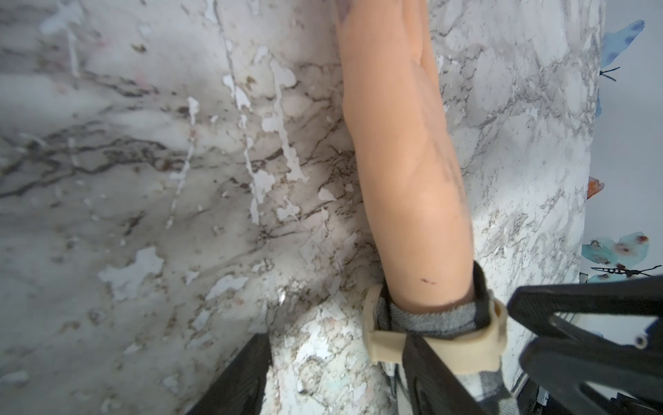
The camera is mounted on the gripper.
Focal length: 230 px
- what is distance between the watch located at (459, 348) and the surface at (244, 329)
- About 8.6 cm.
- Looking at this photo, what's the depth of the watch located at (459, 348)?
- About 9.2 cm.
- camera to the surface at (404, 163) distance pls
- Roughly 7.8 cm from the viewpoint.
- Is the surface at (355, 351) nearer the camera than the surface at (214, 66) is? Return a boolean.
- False
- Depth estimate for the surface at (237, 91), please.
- It's 8.4 cm away.
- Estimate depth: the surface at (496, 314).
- I'd estimate 9.9 cm.
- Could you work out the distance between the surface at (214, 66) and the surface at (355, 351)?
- About 14.1 cm apart.
